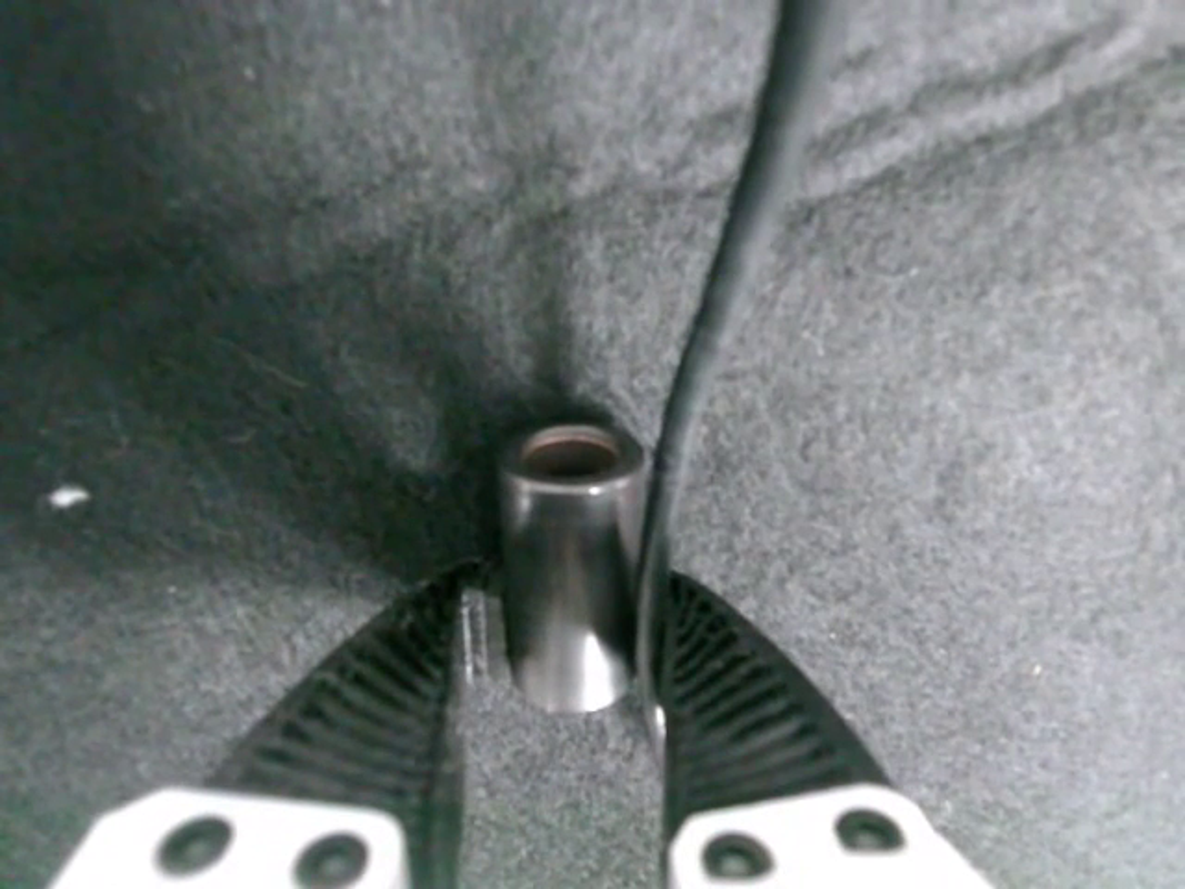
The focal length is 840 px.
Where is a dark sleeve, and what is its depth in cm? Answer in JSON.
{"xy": [573, 556], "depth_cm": 11.5}
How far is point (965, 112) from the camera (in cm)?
13.9
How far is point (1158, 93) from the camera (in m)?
0.136
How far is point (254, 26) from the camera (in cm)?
12.2
